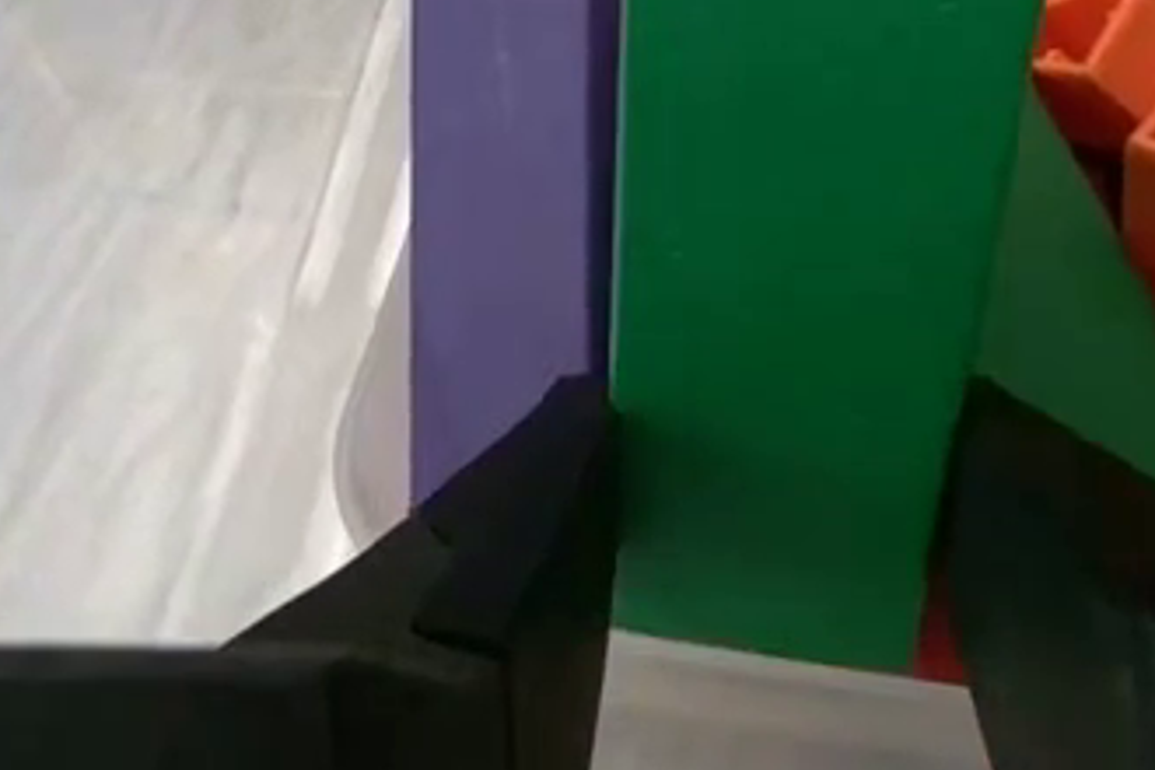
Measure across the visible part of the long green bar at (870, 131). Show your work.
Real size: about 3.0 cm
Endpoints: (621, 125), (1016, 136)
Size in pixels = sqrt((1016 - 621)^2 + (136 - 125)^2) = 395 px
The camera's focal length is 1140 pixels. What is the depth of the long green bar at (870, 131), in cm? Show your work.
Depth = focal length * real size / size in pixels = 1140 * 3.0 / 395 = 8.7 cm
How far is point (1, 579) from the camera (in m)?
0.178
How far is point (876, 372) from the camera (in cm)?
9.2
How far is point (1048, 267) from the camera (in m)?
0.113
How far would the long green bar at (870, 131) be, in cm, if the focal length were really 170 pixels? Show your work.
Depth = focal length * real size / size in pixels = 170 * 3.0 / 395 = 1.3 cm
